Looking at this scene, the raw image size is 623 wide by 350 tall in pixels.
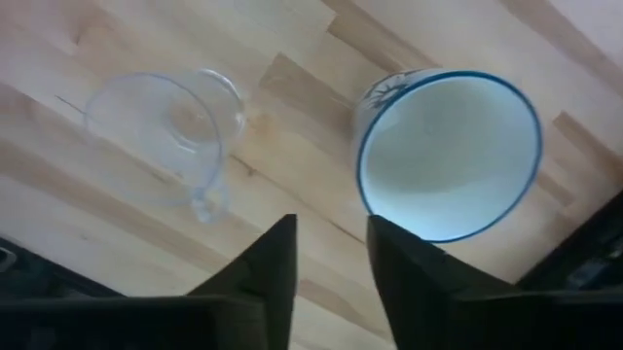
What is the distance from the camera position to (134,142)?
25.1 cm

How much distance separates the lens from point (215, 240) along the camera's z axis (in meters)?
0.281

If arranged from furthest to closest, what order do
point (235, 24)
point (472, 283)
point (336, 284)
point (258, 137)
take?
point (336, 284) > point (258, 137) > point (235, 24) > point (472, 283)

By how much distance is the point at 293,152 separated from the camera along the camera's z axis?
25.0 centimetres

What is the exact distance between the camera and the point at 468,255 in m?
0.279

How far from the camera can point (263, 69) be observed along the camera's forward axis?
0.751 ft

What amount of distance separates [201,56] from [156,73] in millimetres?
37

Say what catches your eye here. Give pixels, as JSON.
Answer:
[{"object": "clear see-through cup", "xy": [156, 136]}]

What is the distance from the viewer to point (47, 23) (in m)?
0.222

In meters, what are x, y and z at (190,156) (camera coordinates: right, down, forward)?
(-0.096, -0.013, 0.253)

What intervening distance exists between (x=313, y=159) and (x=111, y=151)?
0.164 meters

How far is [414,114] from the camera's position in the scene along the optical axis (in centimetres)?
22.7

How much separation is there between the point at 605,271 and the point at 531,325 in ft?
0.969

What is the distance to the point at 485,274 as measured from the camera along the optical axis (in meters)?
0.068

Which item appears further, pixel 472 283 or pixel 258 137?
pixel 258 137

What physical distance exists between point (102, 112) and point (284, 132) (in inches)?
5.59

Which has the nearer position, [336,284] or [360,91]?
[360,91]

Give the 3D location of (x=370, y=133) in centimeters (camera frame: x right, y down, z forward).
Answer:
(2.6, -1.6, 13.5)
